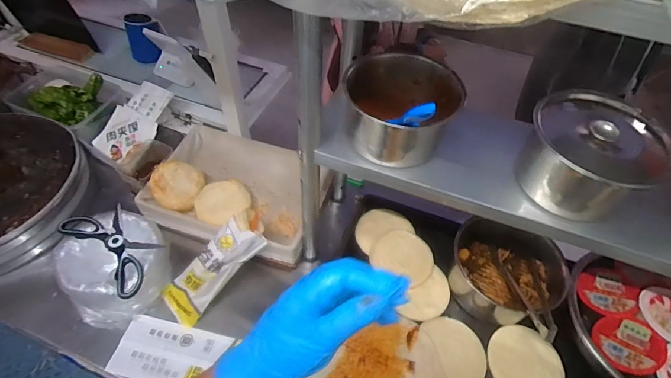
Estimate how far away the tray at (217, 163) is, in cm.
83.1
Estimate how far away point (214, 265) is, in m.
0.65
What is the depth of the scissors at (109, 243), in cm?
65.4
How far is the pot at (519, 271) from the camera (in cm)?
68.9
